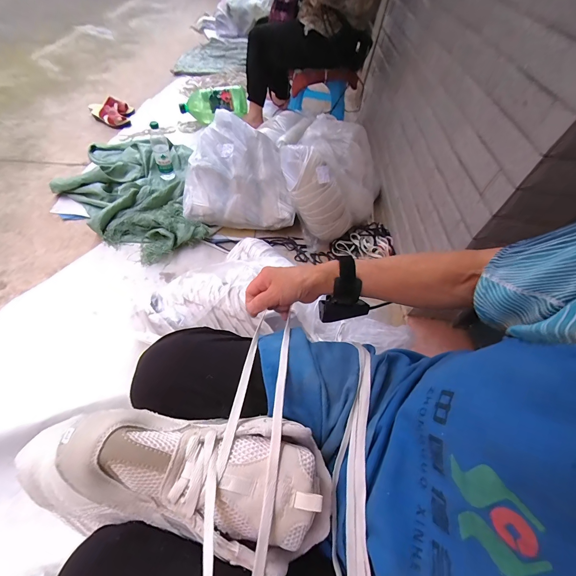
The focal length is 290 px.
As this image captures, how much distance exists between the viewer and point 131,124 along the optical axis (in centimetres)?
160.4

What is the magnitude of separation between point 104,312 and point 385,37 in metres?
2.058

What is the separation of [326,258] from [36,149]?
158.3cm

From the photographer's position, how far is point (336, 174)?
97.2cm

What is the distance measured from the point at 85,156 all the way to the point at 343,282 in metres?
1.591

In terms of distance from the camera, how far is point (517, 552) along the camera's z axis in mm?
182

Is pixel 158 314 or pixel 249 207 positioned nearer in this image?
pixel 158 314

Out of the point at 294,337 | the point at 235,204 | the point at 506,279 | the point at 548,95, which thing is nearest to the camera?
the point at 506,279

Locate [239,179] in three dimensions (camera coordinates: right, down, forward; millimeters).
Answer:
(-176, -393, 1044)

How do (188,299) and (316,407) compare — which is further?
(188,299)

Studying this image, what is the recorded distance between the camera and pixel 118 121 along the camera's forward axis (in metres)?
1.579

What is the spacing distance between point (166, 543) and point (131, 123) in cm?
193.3

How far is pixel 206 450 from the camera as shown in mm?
232

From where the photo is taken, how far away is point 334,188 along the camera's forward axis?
987 millimetres

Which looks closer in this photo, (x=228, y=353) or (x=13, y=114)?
(x=228, y=353)

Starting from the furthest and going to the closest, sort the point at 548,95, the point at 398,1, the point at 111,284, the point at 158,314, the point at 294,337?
the point at 398,1, the point at 111,284, the point at 158,314, the point at 548,95, the point at 294,337

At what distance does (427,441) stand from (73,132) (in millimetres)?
2019

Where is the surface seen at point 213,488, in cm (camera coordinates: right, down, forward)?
(-5.5, 14.9, 21.3)

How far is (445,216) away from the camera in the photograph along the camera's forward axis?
749 millimetres

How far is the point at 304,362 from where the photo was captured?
33.7 cm

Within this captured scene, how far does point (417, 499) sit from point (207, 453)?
0.630 ft

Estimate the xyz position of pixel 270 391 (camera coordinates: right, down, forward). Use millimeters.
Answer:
(-18, 109, 301)

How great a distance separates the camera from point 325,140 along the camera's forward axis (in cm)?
104.6
